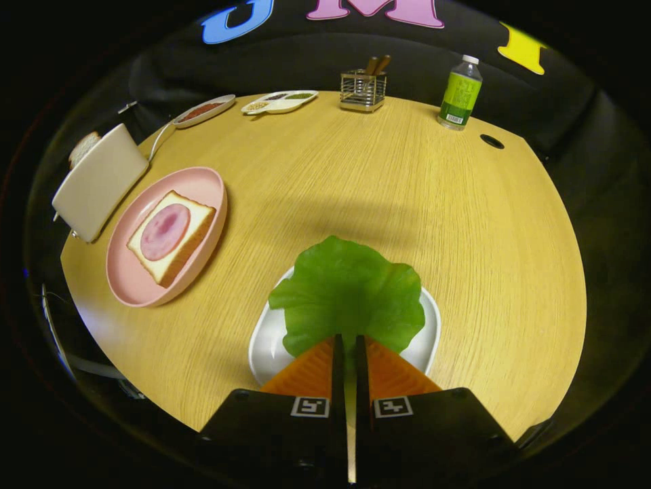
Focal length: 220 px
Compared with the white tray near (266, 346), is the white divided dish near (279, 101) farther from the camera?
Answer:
Yes.
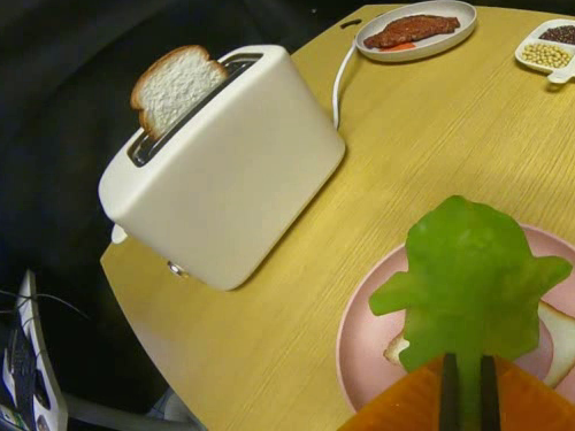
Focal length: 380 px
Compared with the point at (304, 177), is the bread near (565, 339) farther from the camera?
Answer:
No.
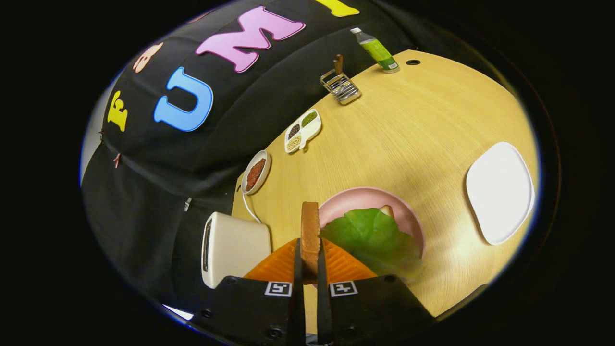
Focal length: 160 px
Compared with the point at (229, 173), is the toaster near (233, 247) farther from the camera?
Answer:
No.
